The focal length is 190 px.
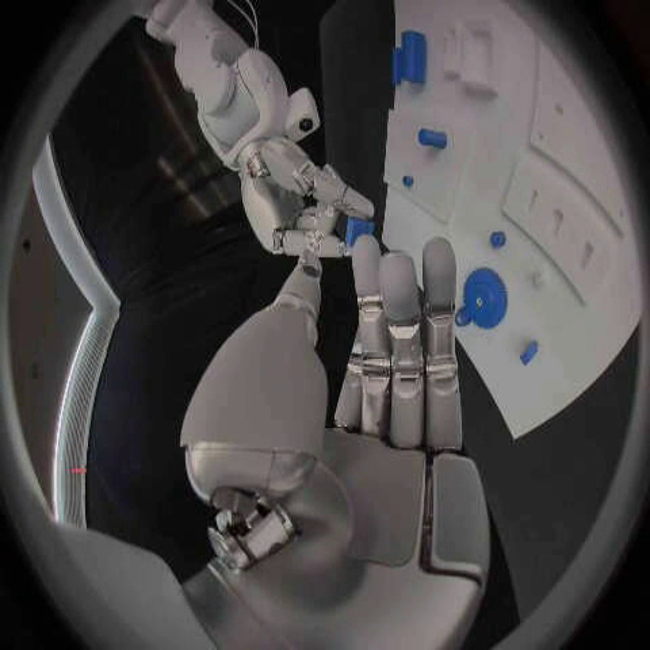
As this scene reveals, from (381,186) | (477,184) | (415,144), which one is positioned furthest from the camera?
(381,186)

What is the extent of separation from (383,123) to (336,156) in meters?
0.268

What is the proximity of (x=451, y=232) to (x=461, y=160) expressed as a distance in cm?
8.0

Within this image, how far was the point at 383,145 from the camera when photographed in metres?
0.276

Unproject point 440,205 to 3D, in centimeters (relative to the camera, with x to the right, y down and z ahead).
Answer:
(15.1, -12.9, 20.3)

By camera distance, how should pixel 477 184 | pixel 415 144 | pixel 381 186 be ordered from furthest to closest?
pixel 381 186 > pixel 415 144 > pixel 477 184

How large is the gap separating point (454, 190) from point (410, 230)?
0.386 feet

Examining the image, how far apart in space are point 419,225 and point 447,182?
89 millimetres

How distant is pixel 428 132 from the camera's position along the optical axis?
142 millimetres

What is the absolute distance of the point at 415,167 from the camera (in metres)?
0.215

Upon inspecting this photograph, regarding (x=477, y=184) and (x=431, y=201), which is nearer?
(x=477, y=184)

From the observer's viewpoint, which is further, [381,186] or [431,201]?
[381,186]

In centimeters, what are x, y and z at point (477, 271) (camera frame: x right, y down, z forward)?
(17.6, -5.1, 17.5)

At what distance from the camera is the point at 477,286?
17.5cm

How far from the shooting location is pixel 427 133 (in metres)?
0.143

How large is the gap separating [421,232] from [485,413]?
253 millimetres

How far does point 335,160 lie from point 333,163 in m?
0.017

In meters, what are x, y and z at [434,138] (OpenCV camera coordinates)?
(0.116, -0.164, 0.144)

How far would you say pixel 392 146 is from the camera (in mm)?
240

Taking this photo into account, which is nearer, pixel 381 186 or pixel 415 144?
pixel 415 144

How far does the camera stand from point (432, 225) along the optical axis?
0.776 ft

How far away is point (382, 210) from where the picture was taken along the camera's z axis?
14.17 inches

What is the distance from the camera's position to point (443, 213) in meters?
0.205
